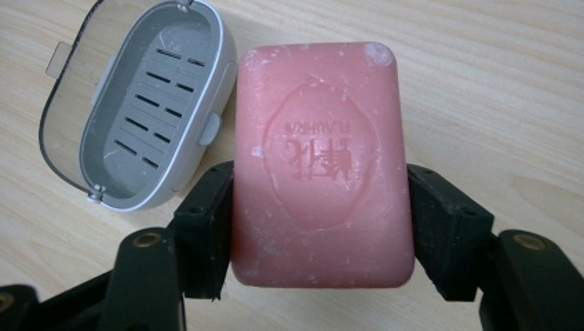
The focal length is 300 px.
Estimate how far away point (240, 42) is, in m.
0.215
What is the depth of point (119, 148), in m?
0.189
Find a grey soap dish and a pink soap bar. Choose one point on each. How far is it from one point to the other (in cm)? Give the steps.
Grey soap dish: at (130, 122), depth ~ 19.0 cm
Pink soap bar: at (322, 221), depth ~ 8.0 cm
Offset in the image plane ~ 11.9 cm
Depth offset = 19.0 - 8.0 = 11.0 cm
Total distance = sqrt(offset in the image plane**2 + depth offset**2) = sqrt(11.9**2 + 11.0**2) = 16.2 cm
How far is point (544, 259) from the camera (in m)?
0.061
